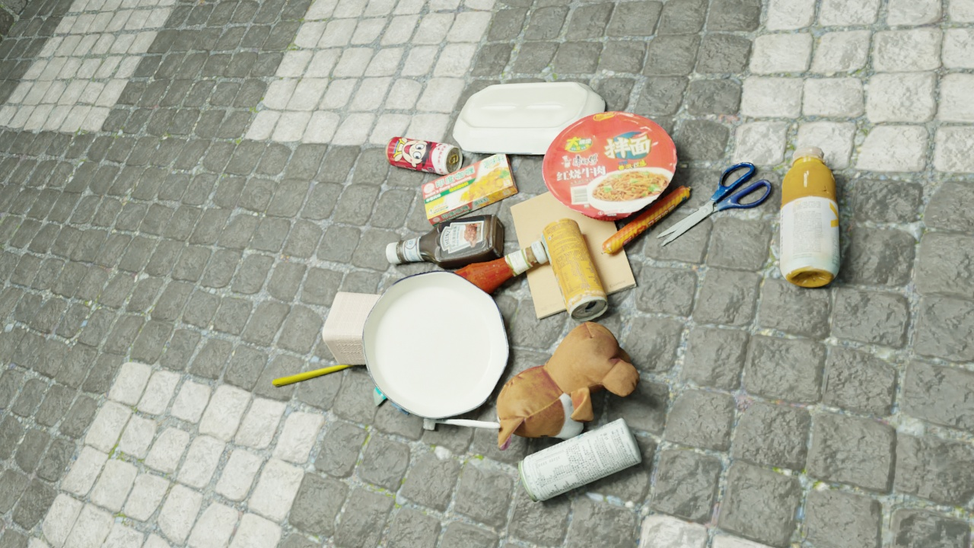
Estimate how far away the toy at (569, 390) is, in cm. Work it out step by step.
Edges: (498, 446), (623, 350)
Actual size ≈ 20.4 cm
Apparent size = √((623 - 498)² + (446 - 350)²) = 158 px
Focal length ≈ 700 px
Depth = focal length · actual size / apparent size = 700 · 20.4 / 158 = 90.4 cm
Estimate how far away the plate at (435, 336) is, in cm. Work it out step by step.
Edges: (435, 271), (435, 419)
Actual size ≈ 20.9 cm
Apparent size = 419 - 271 = 148 px
Depth = focal length · actual size / apparent size = 700 · 20.9 / 148 = 98.9 cm
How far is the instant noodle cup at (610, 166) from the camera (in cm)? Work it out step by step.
Edges: (542, 166), (677, 166)
Actual size ≈ 20.0 cm
Apparent size = 677 - 542 = 135 px
Depth = focal length · actual size / apparent size = 700 · 20.0 / 135 = 103.7 cm
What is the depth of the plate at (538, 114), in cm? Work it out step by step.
Edges: (460, 111), (604, 110)
Actual size ≈ 24.2 cm
Apparent size = √((604 - 460)² + (111 - 110)²) = 144 px
Depth = focal length · actual size / apparent size = 700 · 24.2 / 144 = 117.6 cm
